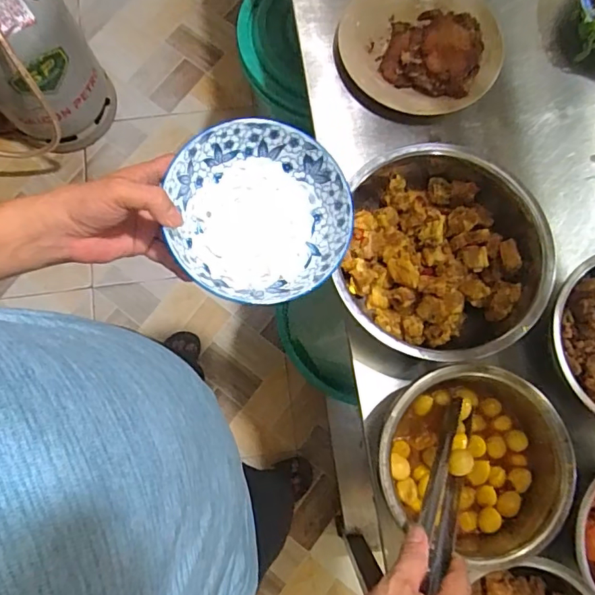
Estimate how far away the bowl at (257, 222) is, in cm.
46.7
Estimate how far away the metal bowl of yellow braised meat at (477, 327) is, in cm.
56.8
